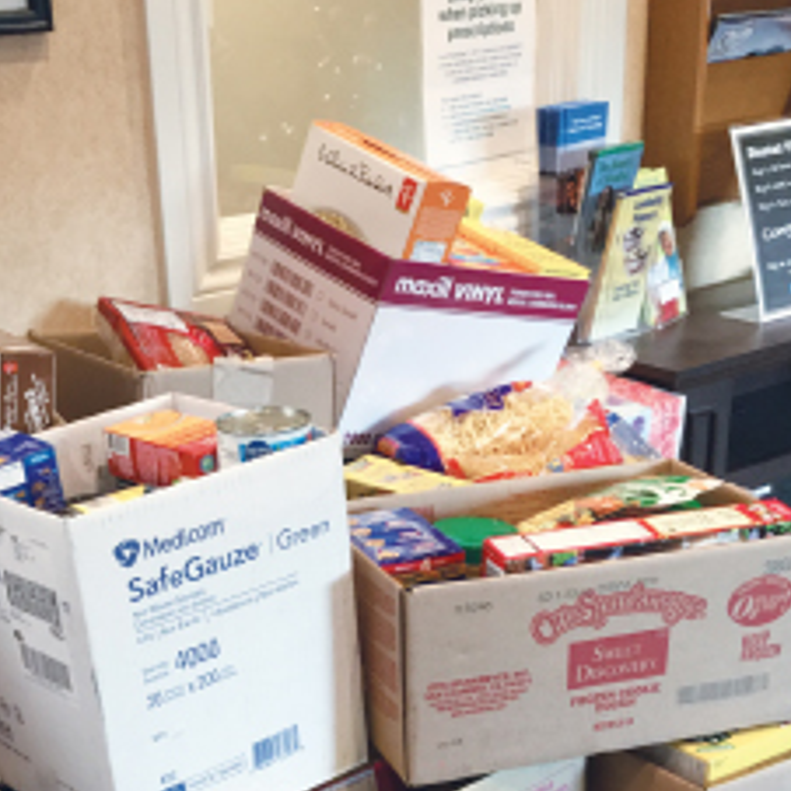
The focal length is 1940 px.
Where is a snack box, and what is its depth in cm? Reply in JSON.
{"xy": [379, 194], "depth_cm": 174.6}
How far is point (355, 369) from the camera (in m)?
1.701
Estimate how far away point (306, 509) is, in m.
1.363
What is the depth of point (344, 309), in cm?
170.3
